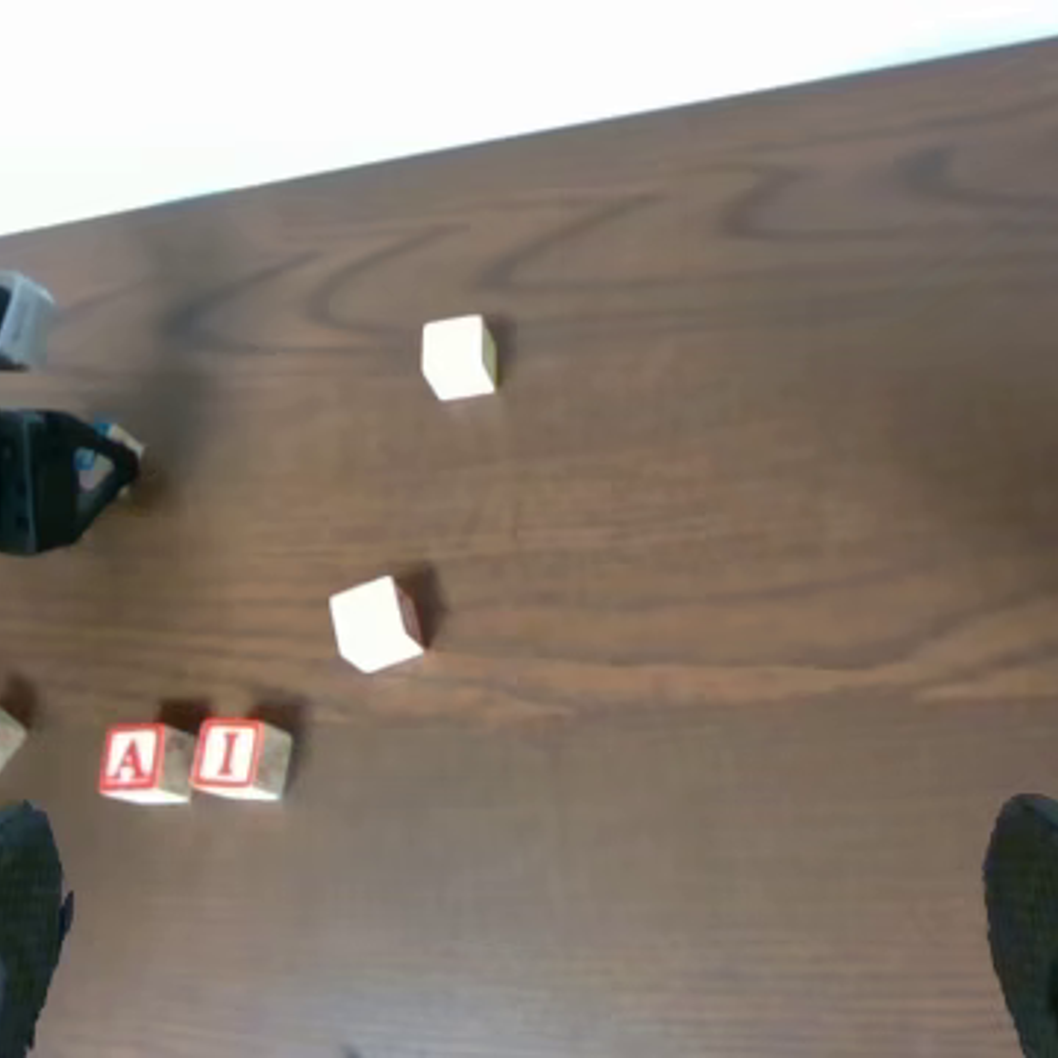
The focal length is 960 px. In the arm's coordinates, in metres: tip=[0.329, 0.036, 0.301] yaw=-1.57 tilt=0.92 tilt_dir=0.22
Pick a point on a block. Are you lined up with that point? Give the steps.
Block: pixel (148, 747)
Spot straight below the gripper: (732, 965)
Gap right in the image ≈ -0.248 m
Gap up in the image ≈ 0.087 m
Image right, in the arm's axes = (cos(yaw), sin(yaw)) = (cos(-1.57), sin(-1.57)) = (0.001, -1.000)
Image up, in the arm's axes = (-sin(yaw), cos(yaw)) = (1.000, 0.001)
Move = gap right · image right + gap up · image up = -0.248 · (0.001, -1.000) + 0.087 · (1.000, 0.001) = (0.087, 0.248) m
New position = tip + move = (0.329, 0.036) + (0.087, 0.248) = (0.416, 0.284) m
Length of the move = √(0.087² + 0.248²) = 0.263 m
Lined up (within 0.02 m)? 0.263 ≥ 0.02, so no
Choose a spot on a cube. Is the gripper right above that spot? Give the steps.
Cube: pixel (377, 621)
Spot straight below the gripper: (732, 965)
Gap right in the image ≈ -0.140 m
Gap up in the image ≈ 0.139 m
Image right, in the arm's axes = (cos(yaw), sin(yaw)) = (cos(-1.57), sin(-1.57)) = (0.001, -1.000)
Image up, in the arm's axes = (-sin(yaw), cos(yaw)) = (1.000, 0.001)
Move = gap right · image right + gap up · image up = -0.140 · (0.001, -1.000) + 0.139 · (1.000, 0.001) = (0.139, 0.140) m
New position = tip + move = (0.329, 0.036) + (0.139, 0.140) = (0.468, 0.176) m
Length of the move = √(0.139² + 0.140²) = 0.197 m
Lined up (within 0.02 m)? 0.197 ≥ 0.02, so no
